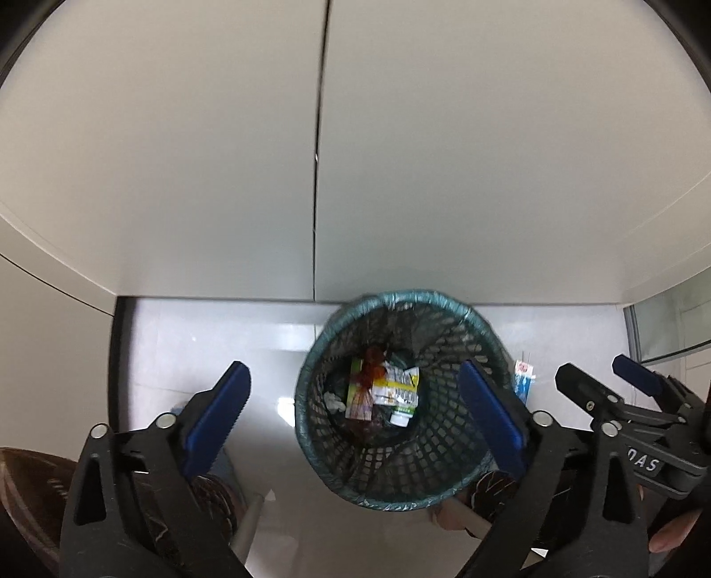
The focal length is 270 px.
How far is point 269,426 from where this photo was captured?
0.490 metres

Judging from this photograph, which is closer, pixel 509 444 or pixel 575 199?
pixel 509 444

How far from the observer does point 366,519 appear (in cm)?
45.1

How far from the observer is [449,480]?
281 millimetres

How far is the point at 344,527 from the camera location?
1.442ft

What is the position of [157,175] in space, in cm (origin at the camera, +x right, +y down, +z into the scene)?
(-14.8, -8.8, 15.4)

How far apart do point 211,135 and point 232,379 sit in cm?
14.2

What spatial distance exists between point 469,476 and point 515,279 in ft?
0.965

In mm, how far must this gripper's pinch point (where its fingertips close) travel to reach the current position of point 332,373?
383

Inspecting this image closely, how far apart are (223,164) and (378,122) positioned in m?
0.107

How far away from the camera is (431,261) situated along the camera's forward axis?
12.33 inches

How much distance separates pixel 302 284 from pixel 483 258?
0.250 meters

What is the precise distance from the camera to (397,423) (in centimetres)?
48.5

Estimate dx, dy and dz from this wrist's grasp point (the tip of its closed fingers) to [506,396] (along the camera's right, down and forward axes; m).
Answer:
(0.055, 0.003, -0.048)

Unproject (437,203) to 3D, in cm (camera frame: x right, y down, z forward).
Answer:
(6.9, -7.2, 20.7)

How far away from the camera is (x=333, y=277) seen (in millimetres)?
362

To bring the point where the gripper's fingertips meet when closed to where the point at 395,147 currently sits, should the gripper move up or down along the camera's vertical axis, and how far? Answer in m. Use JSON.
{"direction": "up", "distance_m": 0.125}

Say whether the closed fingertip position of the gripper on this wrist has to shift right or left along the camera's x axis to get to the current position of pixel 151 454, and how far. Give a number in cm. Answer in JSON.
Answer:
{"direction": "left", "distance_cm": 5.5}

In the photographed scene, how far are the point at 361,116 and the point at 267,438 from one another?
559mm

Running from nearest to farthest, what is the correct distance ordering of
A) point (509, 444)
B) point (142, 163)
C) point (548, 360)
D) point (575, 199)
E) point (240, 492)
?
point (509, 444) < point (142, 163) < point (575, 199) < point (240, 492) < point (548, 360)

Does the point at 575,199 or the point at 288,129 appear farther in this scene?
the point at 575,199

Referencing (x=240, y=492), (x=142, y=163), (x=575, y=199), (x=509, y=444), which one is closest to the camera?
(x=509, y=444)

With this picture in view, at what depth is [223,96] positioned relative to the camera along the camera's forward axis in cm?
10.6

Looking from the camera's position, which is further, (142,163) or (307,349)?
(307,349)

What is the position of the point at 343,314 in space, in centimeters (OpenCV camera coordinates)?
(-1.1, 2.5, 31.5)

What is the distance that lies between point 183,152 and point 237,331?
448mm

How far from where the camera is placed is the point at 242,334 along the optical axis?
531 millimetres
